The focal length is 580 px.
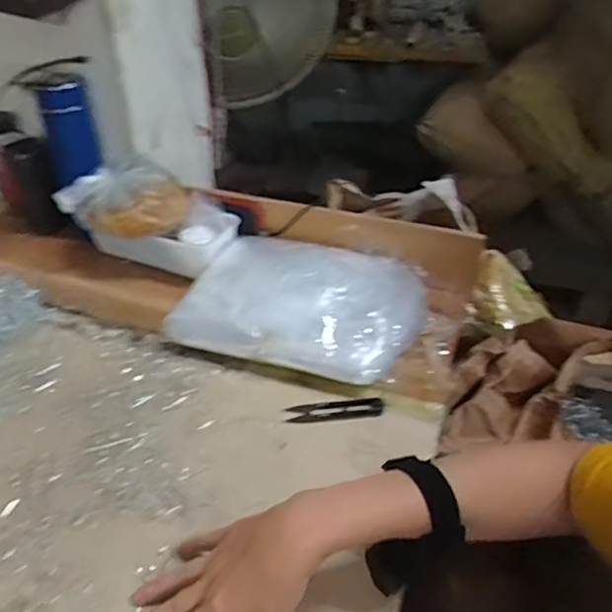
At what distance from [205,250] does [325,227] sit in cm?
15.9

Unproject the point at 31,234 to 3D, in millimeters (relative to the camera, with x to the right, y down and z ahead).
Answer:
(-417, -109, 879)

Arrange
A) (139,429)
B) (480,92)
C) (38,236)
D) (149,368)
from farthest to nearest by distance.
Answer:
1. (480,92)
2. (38,236)
3. (149,368)
4. (139,429)

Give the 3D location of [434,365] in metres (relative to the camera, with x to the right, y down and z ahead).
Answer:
(0.140, 0.065, 0.629)

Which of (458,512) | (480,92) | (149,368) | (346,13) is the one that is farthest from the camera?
(346,13)

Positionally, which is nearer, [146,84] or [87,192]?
[87,192]

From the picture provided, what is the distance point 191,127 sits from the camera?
0.900 metres

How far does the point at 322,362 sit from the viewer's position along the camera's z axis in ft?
2.012

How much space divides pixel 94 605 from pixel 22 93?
648 mm

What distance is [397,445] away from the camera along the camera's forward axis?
563 millimetres

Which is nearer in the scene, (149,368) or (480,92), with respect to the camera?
(149,368)

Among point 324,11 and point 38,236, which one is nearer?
point 38,236

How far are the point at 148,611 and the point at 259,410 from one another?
0.218 meters

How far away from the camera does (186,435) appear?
56.6 centimetres

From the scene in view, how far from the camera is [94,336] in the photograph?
686mm

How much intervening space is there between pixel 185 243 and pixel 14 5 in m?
0.314

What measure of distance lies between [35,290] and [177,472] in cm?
31.5

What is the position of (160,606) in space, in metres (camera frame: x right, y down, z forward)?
(-0.107, 0.220, 0.425)

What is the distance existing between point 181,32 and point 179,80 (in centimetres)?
6.5

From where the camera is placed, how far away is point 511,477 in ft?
1.295

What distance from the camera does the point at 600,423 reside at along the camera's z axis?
0.659 m

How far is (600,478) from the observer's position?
366 mm

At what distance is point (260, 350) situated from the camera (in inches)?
24.83
